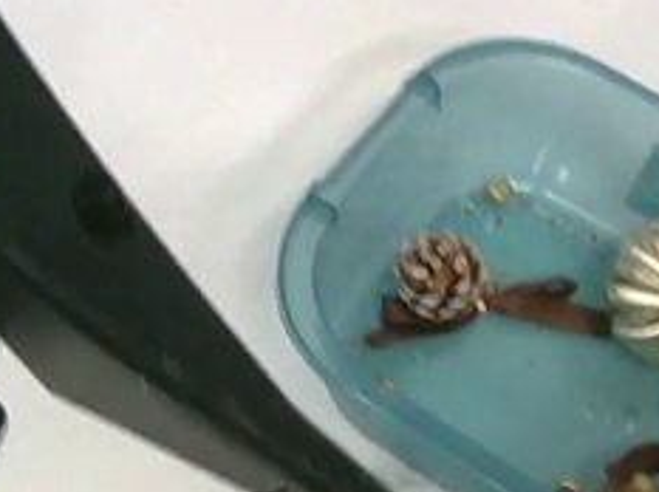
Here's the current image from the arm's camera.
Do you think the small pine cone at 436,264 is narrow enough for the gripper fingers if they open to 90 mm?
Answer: yes
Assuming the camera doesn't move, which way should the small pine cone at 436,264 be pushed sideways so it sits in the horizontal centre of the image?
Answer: left
